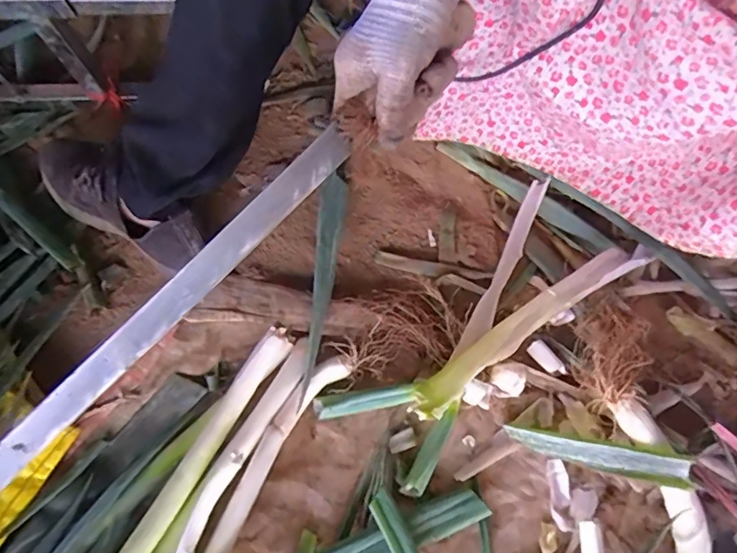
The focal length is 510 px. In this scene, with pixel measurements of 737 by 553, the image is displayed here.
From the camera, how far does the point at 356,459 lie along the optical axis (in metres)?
0.527

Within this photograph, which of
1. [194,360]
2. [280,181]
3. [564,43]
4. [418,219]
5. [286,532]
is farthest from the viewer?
[418,219]

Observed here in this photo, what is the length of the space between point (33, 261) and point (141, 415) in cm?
23.2

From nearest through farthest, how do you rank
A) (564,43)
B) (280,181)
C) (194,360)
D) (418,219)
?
(280,181)
(564,43)
(194,360)
(418,219)

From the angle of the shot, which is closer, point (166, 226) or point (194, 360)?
point (166, 226)

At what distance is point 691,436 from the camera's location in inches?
20.67

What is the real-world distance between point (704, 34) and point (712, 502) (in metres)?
0.444

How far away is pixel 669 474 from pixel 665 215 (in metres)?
0.246

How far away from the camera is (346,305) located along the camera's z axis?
1.898ft

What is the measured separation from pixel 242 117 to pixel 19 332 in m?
0.372

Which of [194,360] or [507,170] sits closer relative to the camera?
[194,360]

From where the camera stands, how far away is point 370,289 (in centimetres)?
59.1

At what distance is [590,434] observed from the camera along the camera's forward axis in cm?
53.4

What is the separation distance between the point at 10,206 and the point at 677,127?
718 millimetres

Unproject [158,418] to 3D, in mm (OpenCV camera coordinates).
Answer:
(-227, 153, 554)

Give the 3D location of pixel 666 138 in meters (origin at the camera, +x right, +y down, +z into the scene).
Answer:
(0.249, -0.115, 0.429)

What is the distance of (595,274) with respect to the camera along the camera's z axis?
1.841 ft

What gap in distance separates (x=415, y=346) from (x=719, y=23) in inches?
14.89

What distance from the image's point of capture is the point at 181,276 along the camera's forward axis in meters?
0.340

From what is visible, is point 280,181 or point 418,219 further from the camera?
point 418,219

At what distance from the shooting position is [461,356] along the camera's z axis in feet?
1.747

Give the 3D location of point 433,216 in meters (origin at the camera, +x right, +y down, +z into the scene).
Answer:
(0.080, -0.074, 0.634)

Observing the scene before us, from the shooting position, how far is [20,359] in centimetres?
55.3
